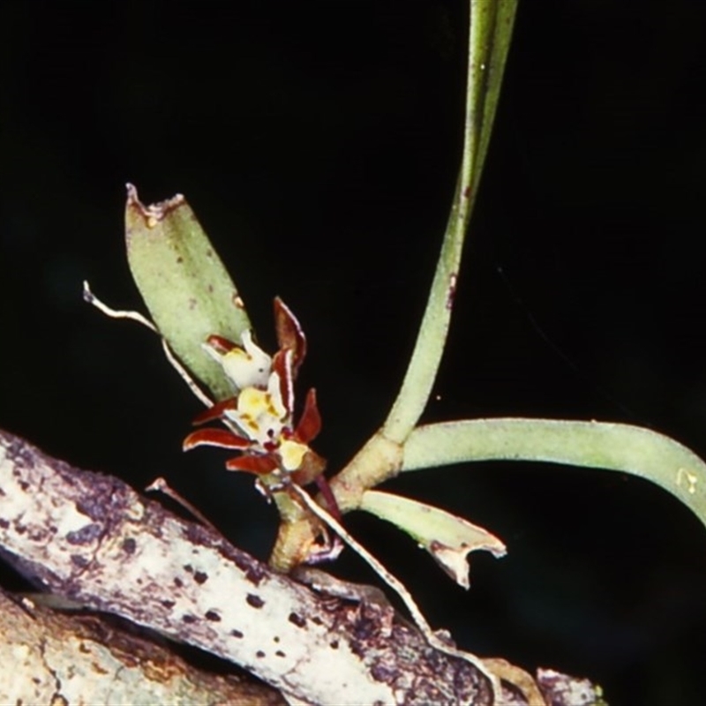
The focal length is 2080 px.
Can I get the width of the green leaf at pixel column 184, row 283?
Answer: 0.008 meters
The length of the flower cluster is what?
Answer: 0.016 meters
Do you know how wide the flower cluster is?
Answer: 0.011 meters
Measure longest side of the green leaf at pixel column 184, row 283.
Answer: 0.022 meters
